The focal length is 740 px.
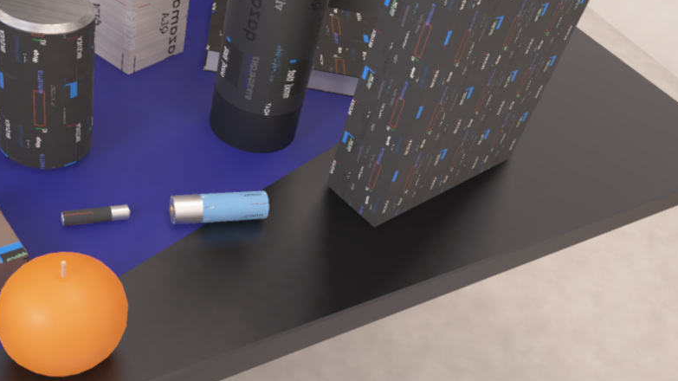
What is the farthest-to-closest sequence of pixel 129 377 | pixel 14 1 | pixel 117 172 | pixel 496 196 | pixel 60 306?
1. pixel 496 196
2. pixel 117 172
3. pixel 14 1
4. pixel 129 377
5. pixel 60 306

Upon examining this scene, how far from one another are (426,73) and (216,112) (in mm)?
200

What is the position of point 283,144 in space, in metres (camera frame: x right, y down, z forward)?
(-0.047, -0.040, 0.630)

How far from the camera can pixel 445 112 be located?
1.789 feet

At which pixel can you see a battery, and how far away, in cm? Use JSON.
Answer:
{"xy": [218, 207], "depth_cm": 53.5}

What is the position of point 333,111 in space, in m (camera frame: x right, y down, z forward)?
(-0.005, -0.075, 0.697)

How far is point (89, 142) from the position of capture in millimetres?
561

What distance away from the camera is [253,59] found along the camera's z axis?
0.564m

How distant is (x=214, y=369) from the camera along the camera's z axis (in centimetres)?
46.6

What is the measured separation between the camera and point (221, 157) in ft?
1.990

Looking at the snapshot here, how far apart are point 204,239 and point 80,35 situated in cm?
16.2

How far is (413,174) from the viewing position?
57.5cm

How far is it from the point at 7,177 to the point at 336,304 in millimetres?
253

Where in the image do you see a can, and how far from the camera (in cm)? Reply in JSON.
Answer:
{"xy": [42, 72], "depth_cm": 48.8}

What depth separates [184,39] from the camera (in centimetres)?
72.8

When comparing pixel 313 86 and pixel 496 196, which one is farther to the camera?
pixel 313 86

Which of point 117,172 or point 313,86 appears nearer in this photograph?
point 117,172

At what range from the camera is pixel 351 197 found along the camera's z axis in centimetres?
59.5
